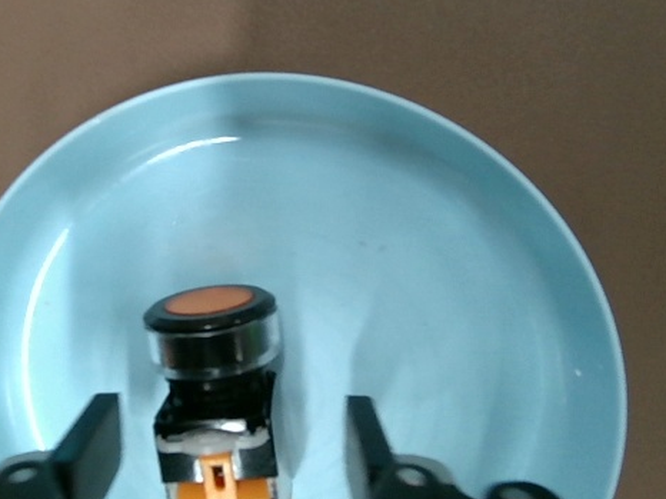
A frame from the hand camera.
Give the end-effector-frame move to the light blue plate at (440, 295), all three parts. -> 5.8 centimeters right, 4.5 centimeters up, 0.9 centimeters back.
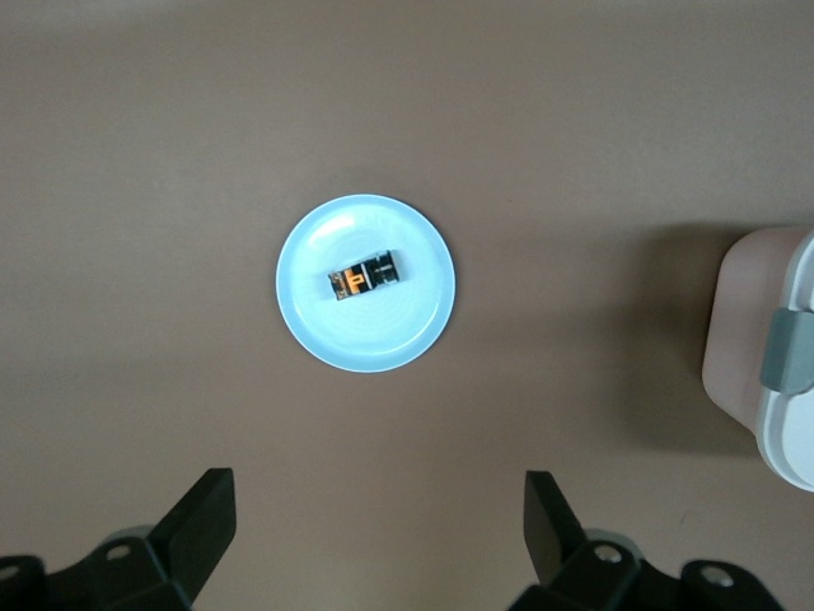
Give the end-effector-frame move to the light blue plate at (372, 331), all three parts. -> 3.2 centimeters left, 0.8 centimeters up, 36.9 centimeters forward.
